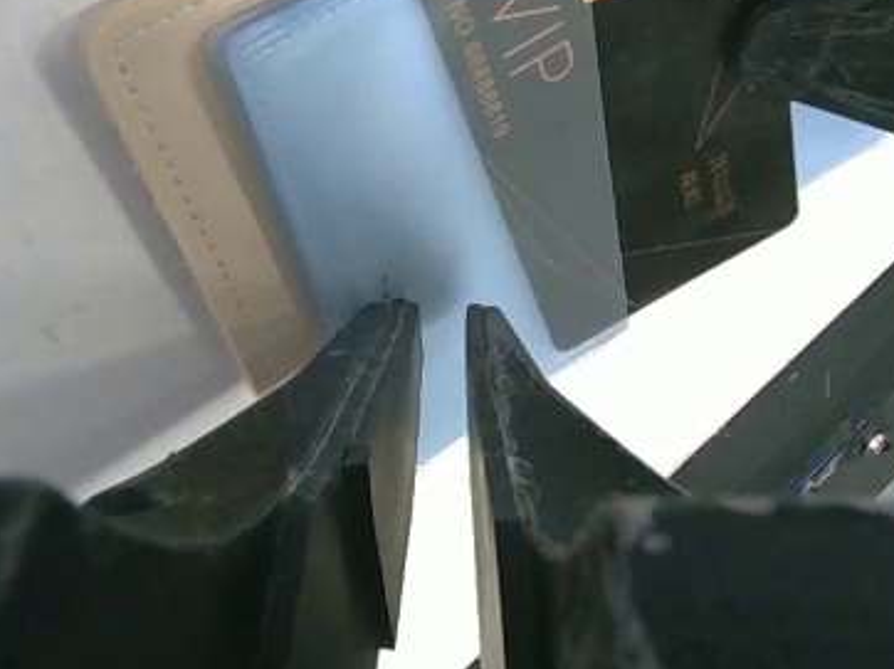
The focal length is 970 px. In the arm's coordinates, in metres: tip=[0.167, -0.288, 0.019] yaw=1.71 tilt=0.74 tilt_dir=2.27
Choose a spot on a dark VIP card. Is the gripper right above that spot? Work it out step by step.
Dark VIP card: at (598, 13)
Spot straight below the gripper: (417, 299)
Offset right in the image ≈ 0.027 m
Offset up in the image ≈ 0.044 m
Image right, in the arm's axes = (cos(yaw), sin(yaw)) = (cos(1.71), sin(1.71)) = (-0.139, 0.990)
Image up, in the arm's axes = (-sin(yaw), cos(yaw)) = (-0.990, -0.139)
Move = offset right × image right + offset up × image up = 0.027 × (-0.139, 0.990) + 0.044 × (-0.990, -0.139) = (-0.047, 0.021) m
New position = tip + move = (0.167, -0.288) + (-0.047, 0.021) = (0.120, -0.267) m
Length of the move = √((-0.047)² + 0.021²) = 0.051 m
Lined up (within 0.02 m)? 0.051 ≥ 0.02, so no
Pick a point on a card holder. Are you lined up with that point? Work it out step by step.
Card holder: at (381, 198)
Spot straight below the gripper: (417, 299)
Offset right in the image ≈ -0.006 m
Offset up in the image ≈ 0.021 m
Image right, in the arm's axes = (cos(yaw), sin(yaw)) = (cos(1.71), sin(1.71)) = (-0.139, 0.990)
Image up, in the arm's axes = (-sin(yaw), cos(yaw)) = (-0.990, -0.139)
Move = offset right × image right + offset up × image up = -0.006 × (-0.139, 0.990) + 0.021 × (-0.990, -0.139) = (-0.020, -0.009) m
New position = tip + move = (0.167, -0.288) + (-0.020, -0.009) = (0.147, -0.297) m
Length of the move = √((-0.020)² + (-0.009)²) = 0.022 m
Lined up (within 0.02 m)? 0.022 ≥ 0.02, so no
